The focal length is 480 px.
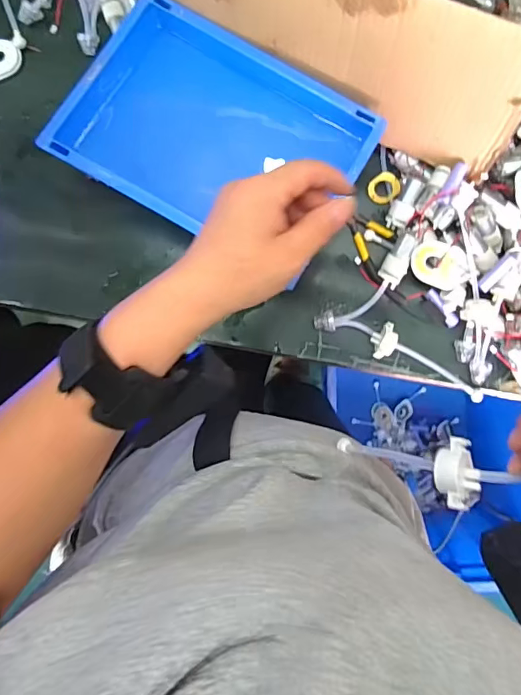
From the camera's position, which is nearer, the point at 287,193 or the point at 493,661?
the point at 493,661

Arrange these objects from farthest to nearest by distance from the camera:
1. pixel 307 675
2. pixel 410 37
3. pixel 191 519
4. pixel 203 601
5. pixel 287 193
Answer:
1. pixel 410 37
2. pixel 191 519
3. pixel 287 193
4. pixel 203 601
5. pixel 307 675

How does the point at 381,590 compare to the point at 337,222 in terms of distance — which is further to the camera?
the point at 337,222

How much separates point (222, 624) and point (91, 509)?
10.30 inches

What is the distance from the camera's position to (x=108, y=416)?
279mm

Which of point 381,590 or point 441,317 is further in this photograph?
point 441,317

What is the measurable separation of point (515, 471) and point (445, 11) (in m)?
0.381

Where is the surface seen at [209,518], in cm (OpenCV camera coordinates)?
(-2.6, 9.4, 31.5)

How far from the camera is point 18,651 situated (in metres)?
0.204

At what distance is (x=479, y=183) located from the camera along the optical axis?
1.653 ft

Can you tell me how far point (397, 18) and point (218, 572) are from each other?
451 mm

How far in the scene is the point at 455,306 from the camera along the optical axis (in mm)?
534

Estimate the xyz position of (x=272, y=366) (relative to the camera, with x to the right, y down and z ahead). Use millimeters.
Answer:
(42, 36, 1347)

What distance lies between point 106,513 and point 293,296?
291 mm

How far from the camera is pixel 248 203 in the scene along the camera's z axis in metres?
0.251

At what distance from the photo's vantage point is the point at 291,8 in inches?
16.74

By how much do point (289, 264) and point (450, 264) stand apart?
33.0 cm

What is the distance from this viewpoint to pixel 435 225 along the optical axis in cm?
52.2

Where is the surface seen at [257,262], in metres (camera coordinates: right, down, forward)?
(0.000, -0.047, 0.252)

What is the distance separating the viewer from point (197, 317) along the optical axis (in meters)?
0.264

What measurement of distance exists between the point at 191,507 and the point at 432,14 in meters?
0.444

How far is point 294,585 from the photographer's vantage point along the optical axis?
0.723ft

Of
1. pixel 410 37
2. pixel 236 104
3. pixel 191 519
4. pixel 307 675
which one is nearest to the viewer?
pixel 307 675
